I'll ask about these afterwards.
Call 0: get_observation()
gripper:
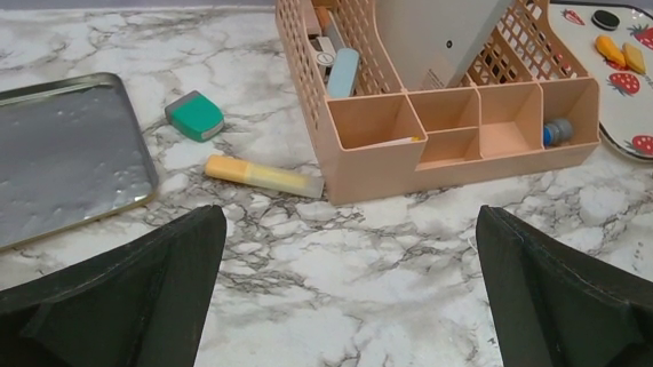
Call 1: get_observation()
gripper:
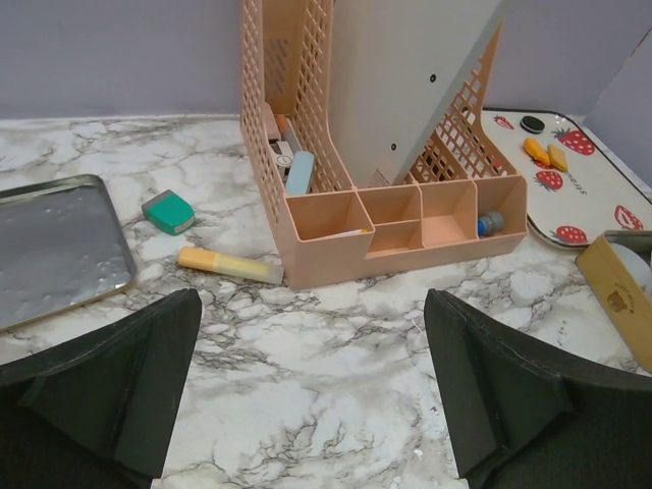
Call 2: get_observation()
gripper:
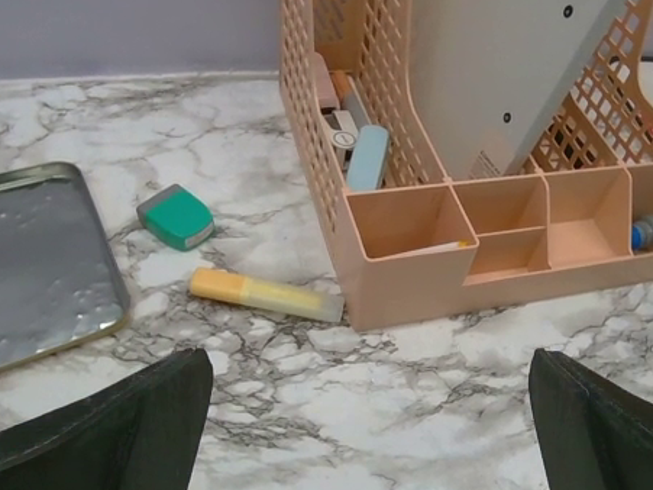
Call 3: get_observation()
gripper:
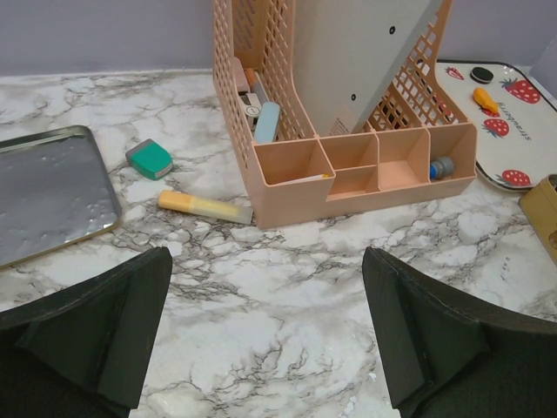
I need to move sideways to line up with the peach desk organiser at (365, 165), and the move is 11.5 cm to the right.
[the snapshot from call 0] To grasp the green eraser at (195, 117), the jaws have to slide left.
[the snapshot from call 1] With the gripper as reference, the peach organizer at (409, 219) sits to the right.
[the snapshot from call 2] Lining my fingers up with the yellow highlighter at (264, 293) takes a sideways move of 9.2 cm to the left.
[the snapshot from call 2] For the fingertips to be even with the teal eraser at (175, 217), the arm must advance 26.4 cm.
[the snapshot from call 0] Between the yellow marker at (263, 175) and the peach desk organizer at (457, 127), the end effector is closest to the yellow marker.
